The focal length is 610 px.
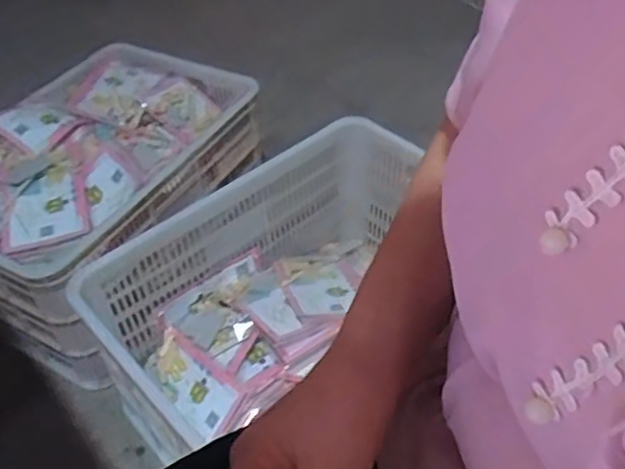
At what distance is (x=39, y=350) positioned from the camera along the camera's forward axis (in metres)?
1.07

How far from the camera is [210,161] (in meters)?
1.14

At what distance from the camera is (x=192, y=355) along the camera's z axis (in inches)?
39.82

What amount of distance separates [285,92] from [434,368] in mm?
1407

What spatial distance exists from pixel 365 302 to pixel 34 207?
0.80 meters

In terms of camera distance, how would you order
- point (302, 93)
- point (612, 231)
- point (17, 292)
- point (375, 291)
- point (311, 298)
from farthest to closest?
point (302, 93), point (311, 298), point (17, 292), point (375, 291), point (612, 231)

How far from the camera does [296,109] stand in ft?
5.68

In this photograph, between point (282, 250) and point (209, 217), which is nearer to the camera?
point (209, 217)

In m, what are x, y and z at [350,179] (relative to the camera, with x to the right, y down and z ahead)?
(0.074, -0.109, 1.219)

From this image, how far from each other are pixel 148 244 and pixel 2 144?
0.34 meters

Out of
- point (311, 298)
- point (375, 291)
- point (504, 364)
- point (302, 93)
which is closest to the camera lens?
point (504, 364)

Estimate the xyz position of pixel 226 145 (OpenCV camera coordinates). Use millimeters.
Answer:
(-165, -170, 1174)

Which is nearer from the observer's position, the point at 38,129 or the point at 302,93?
the point at 38,129

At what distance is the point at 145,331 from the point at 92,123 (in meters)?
0.39

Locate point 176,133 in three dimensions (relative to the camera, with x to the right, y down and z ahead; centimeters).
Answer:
(-26.1, -19.4, 117.2)

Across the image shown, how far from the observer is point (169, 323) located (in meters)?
1.05

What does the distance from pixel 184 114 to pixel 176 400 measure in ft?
1.78

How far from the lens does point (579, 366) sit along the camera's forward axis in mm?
219

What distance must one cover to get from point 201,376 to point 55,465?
10.77 inches

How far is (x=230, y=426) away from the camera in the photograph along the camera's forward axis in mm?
952

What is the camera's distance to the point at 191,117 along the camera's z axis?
1.20 meters

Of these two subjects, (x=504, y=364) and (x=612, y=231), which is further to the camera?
(x=504, y=364)

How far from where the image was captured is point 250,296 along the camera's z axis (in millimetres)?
1071
